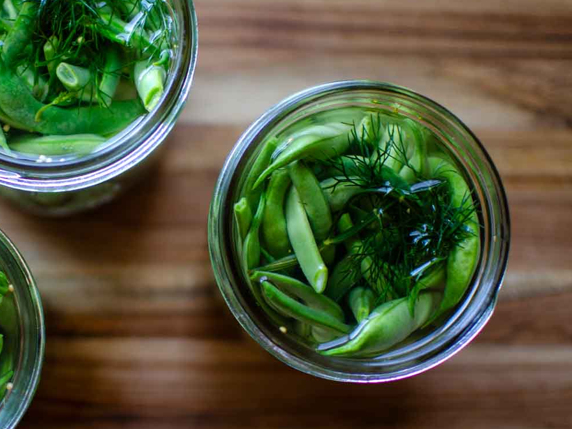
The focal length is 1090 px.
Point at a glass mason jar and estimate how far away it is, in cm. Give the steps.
Location: (484, 202)
Edges: (260, 117), (467, 341)
Apparent span = √((467 − 260)² + (341 − 117)²) = 305 px
Real span ≈ 8.4 cm
Distance from the camera = focal length × real span / apparent span = 1090 × 8.4 / 305 = 30.0 cm
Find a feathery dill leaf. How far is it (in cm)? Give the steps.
Location: (396, 213)
Edges: (362, 127), (414, 296)
Apparent span = √((414 − 362)² + (296 − 127)²) = 177 px
Real span ≈ 4.8 cm
Distance from the camera = focal length × real span / apparent span = 1090 × 4.8 / 177 = 29.6 cm
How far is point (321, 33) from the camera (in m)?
0.353
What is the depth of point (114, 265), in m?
0.347
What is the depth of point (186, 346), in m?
0.347
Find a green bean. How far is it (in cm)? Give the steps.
Location: (467, 246)
Edges: (445, 157), (460, 301)
Apparent span = √((460 − 445)² + (301 − 157)²) = 145 px
Real span ≈ 3.9 cm
Distance from the camera = focal length × real span / apparent span = 1090 × 3.9 / 145 = 29.3 cm
